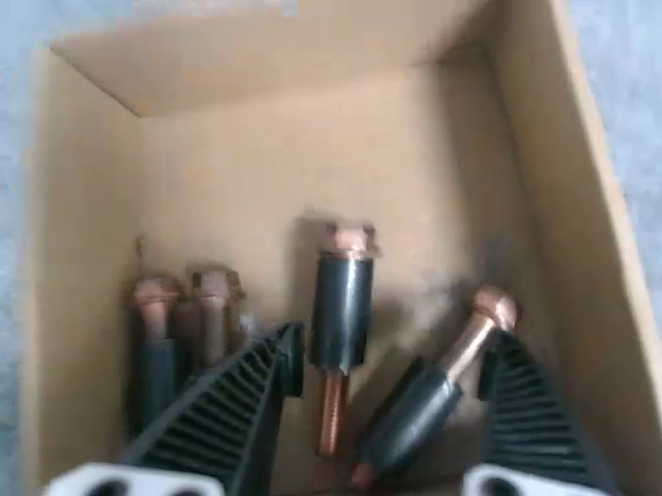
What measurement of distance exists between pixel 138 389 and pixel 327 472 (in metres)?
0.07

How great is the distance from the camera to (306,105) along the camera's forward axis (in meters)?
0.18

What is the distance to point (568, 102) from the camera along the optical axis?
13.0 cm

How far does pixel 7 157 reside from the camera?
20.0 cm

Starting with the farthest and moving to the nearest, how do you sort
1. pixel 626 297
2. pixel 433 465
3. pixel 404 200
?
1. pixel 404 200
2. pixel 433 465
3. pixel 626 297

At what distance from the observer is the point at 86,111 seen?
0.544 feet

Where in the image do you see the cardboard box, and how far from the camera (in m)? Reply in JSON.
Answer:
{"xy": [93, 206], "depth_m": 0.163}

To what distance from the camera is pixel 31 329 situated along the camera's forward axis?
12.9 centimetres

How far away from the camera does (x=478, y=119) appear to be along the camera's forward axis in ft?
0.57

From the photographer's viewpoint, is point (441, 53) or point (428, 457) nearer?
point (428, 457)

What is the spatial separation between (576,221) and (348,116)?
0.09 meters

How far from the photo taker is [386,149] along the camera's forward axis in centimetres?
17.7

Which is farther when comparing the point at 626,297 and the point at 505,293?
the point at 505,293

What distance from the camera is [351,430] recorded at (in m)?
0.16

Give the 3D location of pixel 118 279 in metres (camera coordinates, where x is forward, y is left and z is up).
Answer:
(0.169, 0.082, -0.011)

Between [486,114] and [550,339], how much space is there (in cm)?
8.4

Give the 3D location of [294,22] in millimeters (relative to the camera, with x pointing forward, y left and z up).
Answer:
(152, 16, 73)

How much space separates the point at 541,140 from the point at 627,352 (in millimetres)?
69
